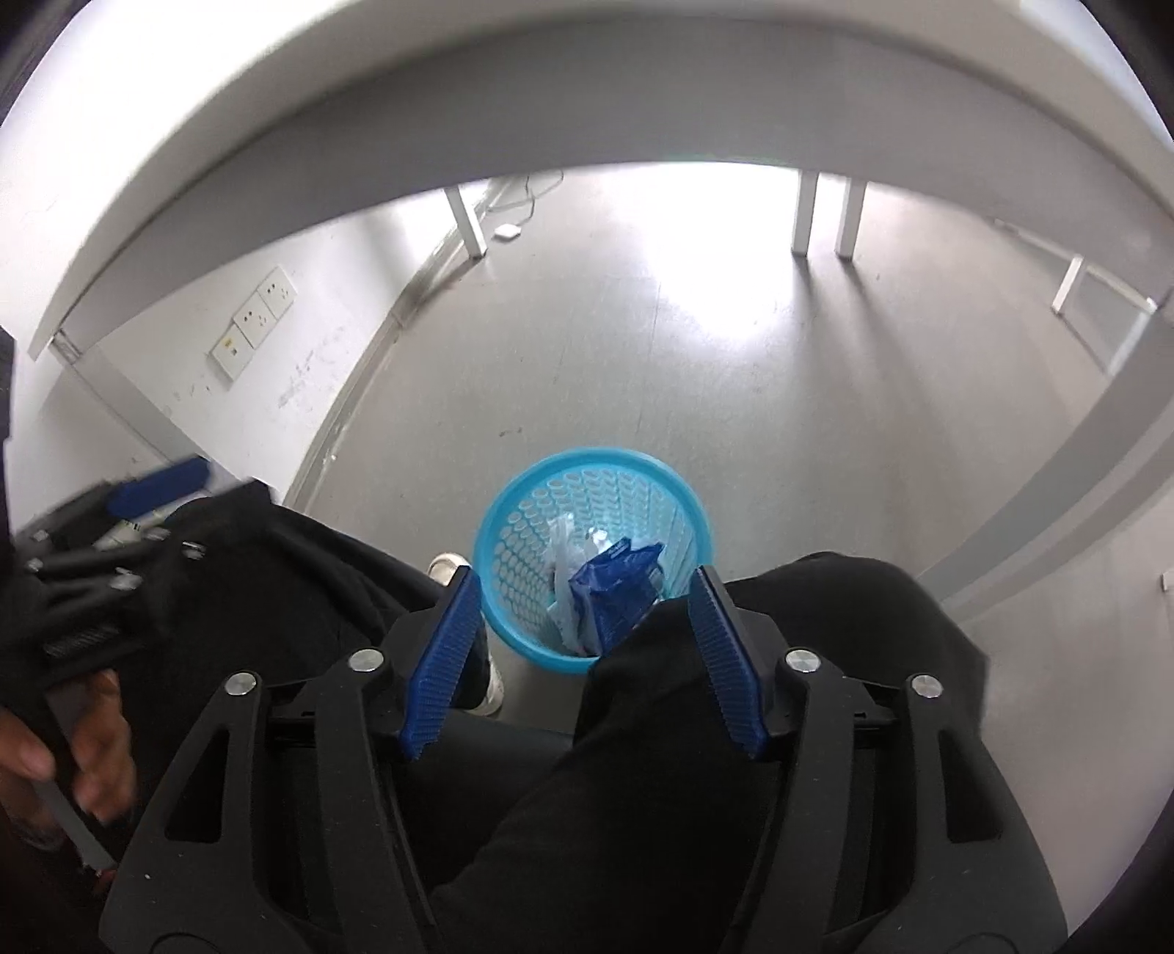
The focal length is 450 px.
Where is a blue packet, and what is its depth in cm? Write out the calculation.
Position in the image: (617, 584)
Opposite edges: (579, 625), (661, 543)
Apparent size = sqrt((661 - 579)**2 + (625 - 543)**2) = 116 px
Real size ~ 14.5 cm
Depth = focal length * real size / apparent size = 450 * 14.5 / 116 = 56.2 cm
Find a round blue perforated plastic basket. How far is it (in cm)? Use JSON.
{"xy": [621, 492], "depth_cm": 59.5}
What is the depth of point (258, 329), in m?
0.71
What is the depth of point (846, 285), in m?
1.01
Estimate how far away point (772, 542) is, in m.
0.70
